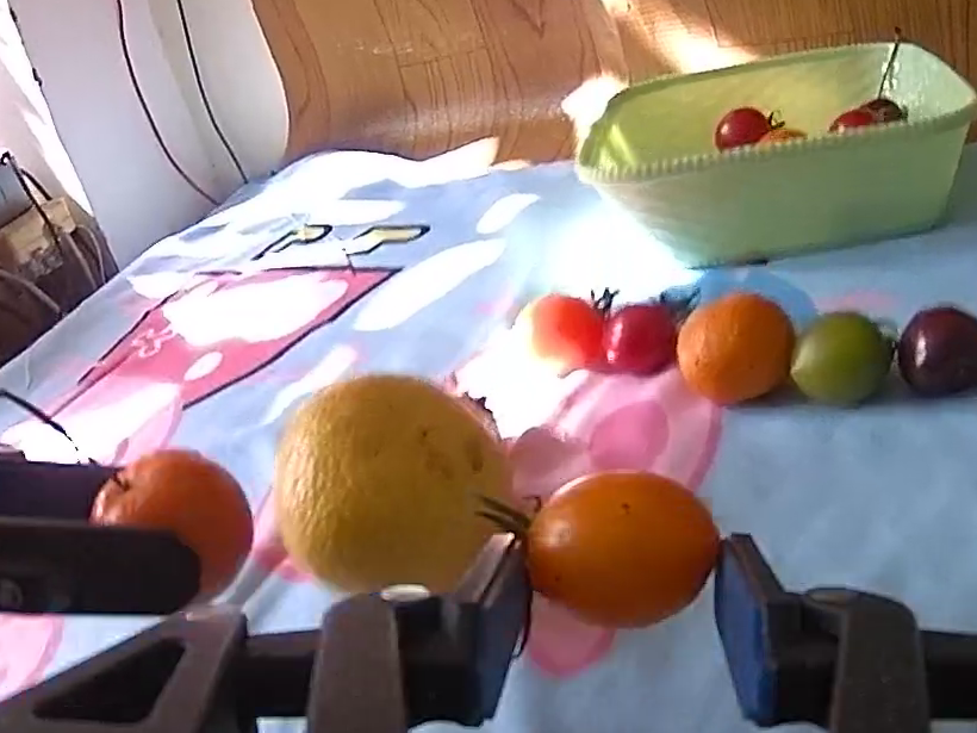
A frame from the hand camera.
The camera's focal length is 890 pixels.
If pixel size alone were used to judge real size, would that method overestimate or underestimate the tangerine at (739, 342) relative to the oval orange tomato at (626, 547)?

Underestimate

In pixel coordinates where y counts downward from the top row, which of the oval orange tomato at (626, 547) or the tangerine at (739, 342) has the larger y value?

The oval orange tomato

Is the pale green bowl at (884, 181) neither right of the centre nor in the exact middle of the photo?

No

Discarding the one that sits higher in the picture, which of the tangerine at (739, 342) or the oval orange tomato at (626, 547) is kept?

The oval orange tomato

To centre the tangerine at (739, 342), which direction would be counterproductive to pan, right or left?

Left

